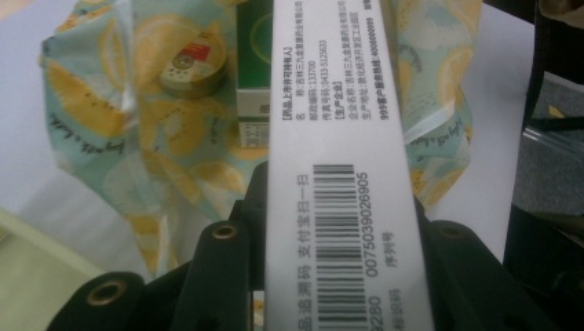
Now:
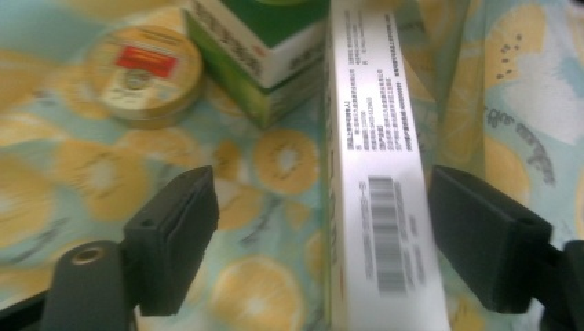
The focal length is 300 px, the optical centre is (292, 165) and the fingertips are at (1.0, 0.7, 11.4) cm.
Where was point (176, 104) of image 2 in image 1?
[212, 78]
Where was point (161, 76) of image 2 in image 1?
[200, 59]
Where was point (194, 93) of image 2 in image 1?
[223, 70]
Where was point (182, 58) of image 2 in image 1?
[213, 47]
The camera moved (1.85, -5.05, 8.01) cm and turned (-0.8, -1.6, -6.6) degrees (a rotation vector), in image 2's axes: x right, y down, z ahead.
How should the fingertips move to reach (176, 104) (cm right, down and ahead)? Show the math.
In image 1: (212, 78)
Lens distortion: small
Without the rotation = (212, 78) rotated by (0.8, 1.6, 6.6) degrees = (231, 66)
Shift in x = 231 - 176 = 55 px
Pixels from centre = 231 - 292 = -61 px
Depth = (focal length * move right - pixels from centre * move ahead) / shift = (300 * 1.85 - (-61) * 8.01) / 55 = (555 - (-488.61)) / 55 = 1043.61 / 55 = 19.0 cm
Right of the camera = (x - centre x) * depth / focal length = (176 - 292) * 19.0 / 300 = -7.3 cm
Down from the camera = (y - centre y) * depth / focal length = (104 - 165) * 19.0 / 300 = -3.9 cm
From the fingertips = (right, down, depth) - fingertips = (-7.3, -3.9, 19.0) - (1.0, 0.7, 11.4) = (-8.3, -4.6, 7.6) cm
Is that point where the fingertips would close? no
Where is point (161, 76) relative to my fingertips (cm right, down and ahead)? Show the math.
In image 1: (200, 59)
Lens distortion: small
Without the rotation = (200, 59) rotated by (0.8, 1.6, 6.6) degrees = (222, 46)
Shift in x = 222 - 161 = 61 px
Pixels from centre = 222 - 292 = -70 px
Depth = (focal length * move right - pixels from centre * move ahead) / shift = (300 * 1.85 - (-70) * 8.01) / 61 = (555 - (-560.7)) / 61 = 1115.7 / 61 = 18.3 cm
Right of the camera = (x - centre x) * depth / focal length = (161 - 292) * 18.3 / 300 = -8.0 cm
Down from the camera = (y - centre y) * depth / focal length = (76 - 165) * 18.3 / 300 = -5.4 cm
From the fingertips = (right, down, depth) - fingertips = (-8.0, -5.4, 18.3) - (1.0, 0.7, 11.4) = (-9.0, -6.1, 6.9) cm
Is that point where the fingertips would close? no
